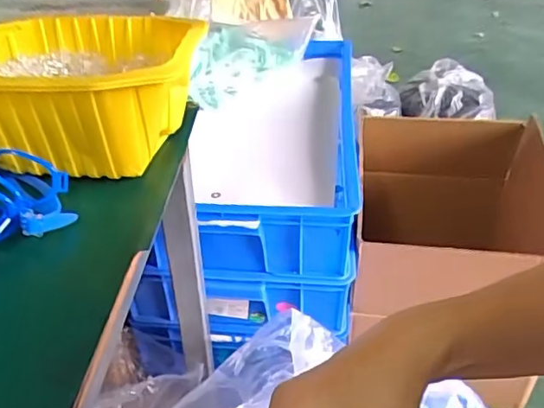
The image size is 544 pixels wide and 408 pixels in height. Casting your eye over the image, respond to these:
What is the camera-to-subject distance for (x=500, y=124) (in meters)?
1.265

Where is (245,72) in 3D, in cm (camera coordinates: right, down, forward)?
(-5.7, -27.6, 117.4)

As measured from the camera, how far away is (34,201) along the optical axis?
1.668ft

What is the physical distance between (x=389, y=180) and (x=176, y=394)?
77.1 centimetres

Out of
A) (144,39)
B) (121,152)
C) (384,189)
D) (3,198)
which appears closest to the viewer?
(3,198)

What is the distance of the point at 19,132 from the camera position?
50.8 centimetres

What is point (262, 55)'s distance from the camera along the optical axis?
1.210m

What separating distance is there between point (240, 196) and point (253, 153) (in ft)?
0.436

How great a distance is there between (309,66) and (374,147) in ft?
0.792

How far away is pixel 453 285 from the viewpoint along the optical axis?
970mm

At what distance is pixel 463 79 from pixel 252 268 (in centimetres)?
123.1

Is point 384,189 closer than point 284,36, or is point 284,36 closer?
point 284,36

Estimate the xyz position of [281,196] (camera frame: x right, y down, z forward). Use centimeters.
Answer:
(2.4, -1.8, 141.3)

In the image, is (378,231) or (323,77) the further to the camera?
(378,231)

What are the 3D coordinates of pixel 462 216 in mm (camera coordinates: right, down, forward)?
(496, 33, 1475)

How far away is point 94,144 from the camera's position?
0.506 metres

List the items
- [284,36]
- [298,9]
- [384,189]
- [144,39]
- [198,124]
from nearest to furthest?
1. [144,39]
2. [198,124]
3. [284,36]
4. [384,189]
5. [298,9]

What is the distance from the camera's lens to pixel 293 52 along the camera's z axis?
4.185 ft

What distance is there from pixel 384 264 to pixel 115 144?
1.899 ft

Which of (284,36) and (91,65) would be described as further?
(284,36)

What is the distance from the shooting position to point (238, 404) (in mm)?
762

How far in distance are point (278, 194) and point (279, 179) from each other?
50 mm

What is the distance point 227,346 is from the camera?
3.257 feet
